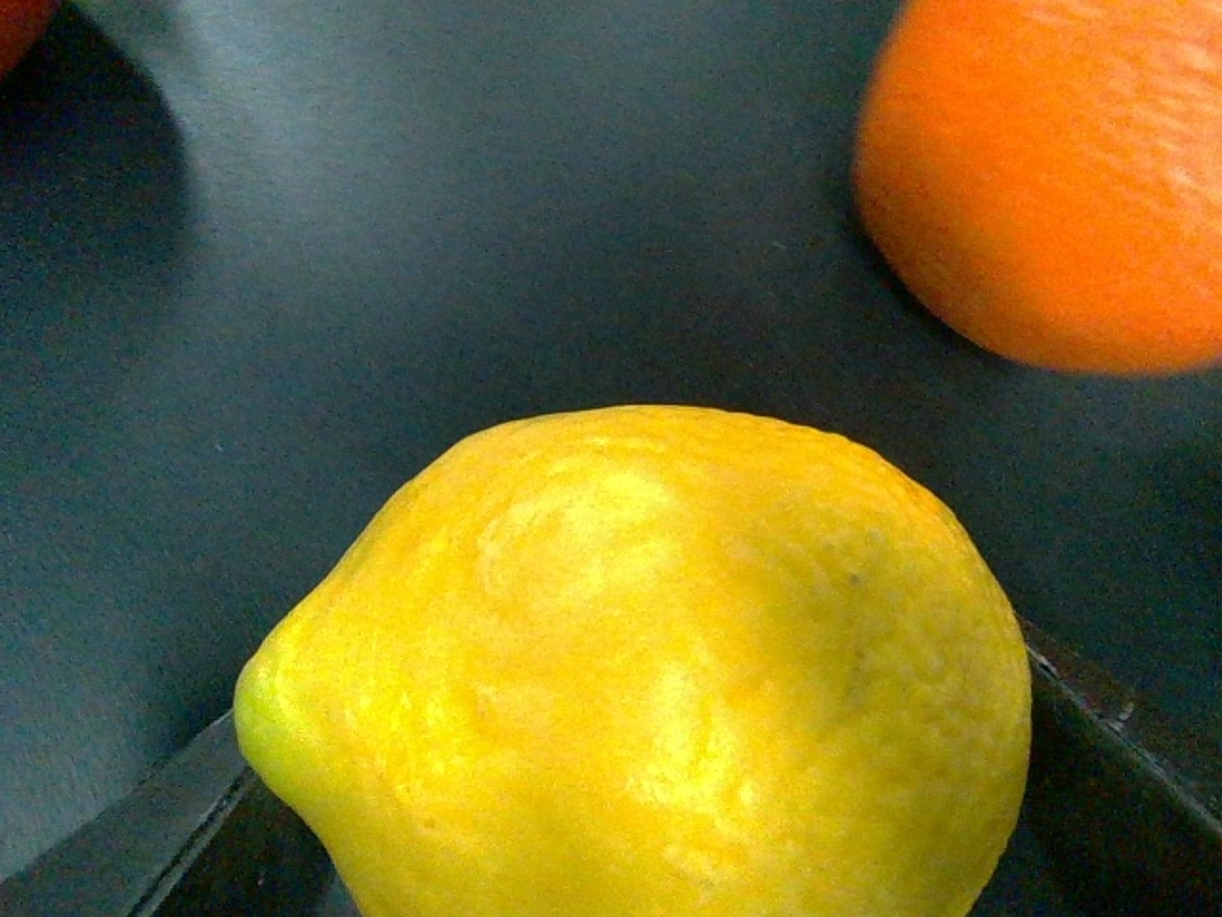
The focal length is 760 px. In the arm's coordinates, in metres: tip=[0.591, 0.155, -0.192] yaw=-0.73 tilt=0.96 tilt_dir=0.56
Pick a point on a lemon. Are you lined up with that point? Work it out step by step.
Lemon: pixel (646, 660)
Spot straight below the gripper: (671, 638)
Error right in the image ≈ -0.020 m
Error up in the image ≈ -0.008 m
Image right, in the arm's axes = (cos(yaw), sin(yaw)) = (cos(-0.73), sin(-0.73)) = (0.745, -0.667)
Image up, in the arm's axes = (-sin(yaw), cos(yaw)) = (0.667, 0.745)
Move = error right * image right + error up * image up = -0.020 * (0.745, -0.667) + (-0.008) * (0.667, 0.745) = (-0.020, 0.007) m
Goal = tip + move = (0.591, 0.155) + (-0.020, 0.007) = (0.571, 0.162) m
Distance to move = sqrt((-0.020)^2 + 0.007^2) = 0.021 m
Lined up (within 0.02 m)? 0.021 >= 0.02, so no
